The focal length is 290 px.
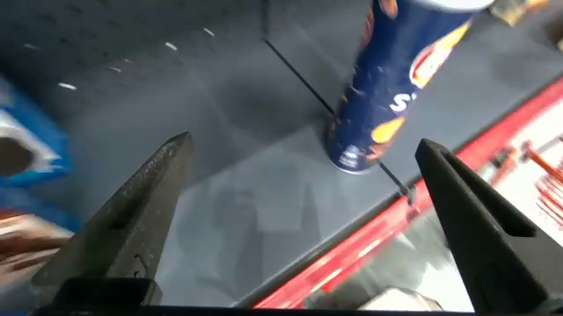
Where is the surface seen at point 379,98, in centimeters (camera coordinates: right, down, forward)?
(7.6, -4.8, 22.7)

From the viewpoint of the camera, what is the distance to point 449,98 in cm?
36.6

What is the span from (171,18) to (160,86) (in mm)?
84

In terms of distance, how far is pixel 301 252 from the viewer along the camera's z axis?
0.267m

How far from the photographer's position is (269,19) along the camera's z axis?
1.318 feet

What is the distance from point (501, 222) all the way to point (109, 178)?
323 millimetres

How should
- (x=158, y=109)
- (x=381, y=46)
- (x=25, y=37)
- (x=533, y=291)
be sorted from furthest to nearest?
(x=158, y=109) > (x=25, y=37) > (x=381, y=46) > (x=533, y=291)

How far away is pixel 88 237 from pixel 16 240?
0.576ft

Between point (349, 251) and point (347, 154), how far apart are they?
95 millimetres

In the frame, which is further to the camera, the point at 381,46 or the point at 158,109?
the point at 158,109

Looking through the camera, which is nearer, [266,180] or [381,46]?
[381,46]

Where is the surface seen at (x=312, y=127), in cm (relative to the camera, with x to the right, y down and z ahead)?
(3.5, -3.8, 34.1)

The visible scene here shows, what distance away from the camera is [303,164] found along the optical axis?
31.5 centimetres

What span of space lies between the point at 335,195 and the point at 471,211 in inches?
8.35

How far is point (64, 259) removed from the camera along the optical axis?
66 millimetres

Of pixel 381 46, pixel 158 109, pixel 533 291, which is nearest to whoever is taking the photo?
pixel 533 291

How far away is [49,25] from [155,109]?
12.1cm

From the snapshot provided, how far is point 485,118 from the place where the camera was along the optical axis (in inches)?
14.02

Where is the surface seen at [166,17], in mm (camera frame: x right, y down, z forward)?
(-130, -160, 321)

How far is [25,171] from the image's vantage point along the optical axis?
26.1 centimetres

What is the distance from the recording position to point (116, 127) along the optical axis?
33.0cm

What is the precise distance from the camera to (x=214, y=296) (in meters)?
0.244
